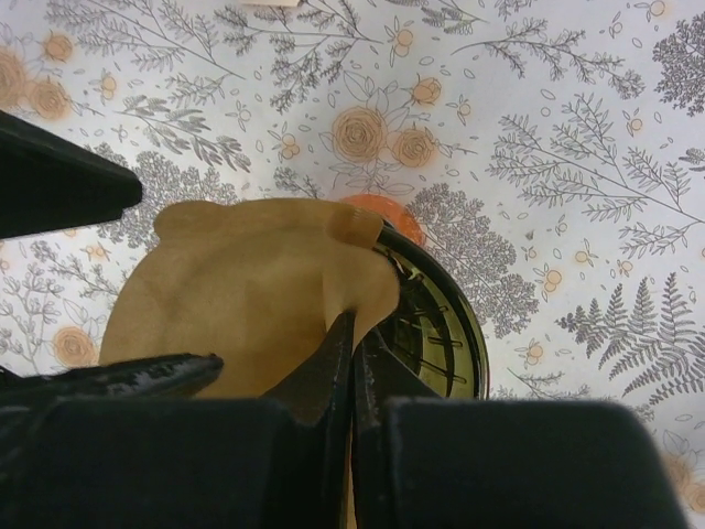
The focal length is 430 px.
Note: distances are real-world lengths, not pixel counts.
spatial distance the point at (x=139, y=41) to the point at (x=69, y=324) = 23.8 cm
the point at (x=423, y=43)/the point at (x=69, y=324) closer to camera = the point at (x=423, y=43)
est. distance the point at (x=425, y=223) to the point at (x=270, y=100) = 14.4 cm
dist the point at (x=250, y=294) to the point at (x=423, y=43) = 24.4 cm
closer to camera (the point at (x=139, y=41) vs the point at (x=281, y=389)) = the point at (x=281, y=389)
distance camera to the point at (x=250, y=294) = 13.2 cm
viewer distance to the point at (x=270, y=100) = 31.3 cm
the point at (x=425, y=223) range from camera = 32.2 cm
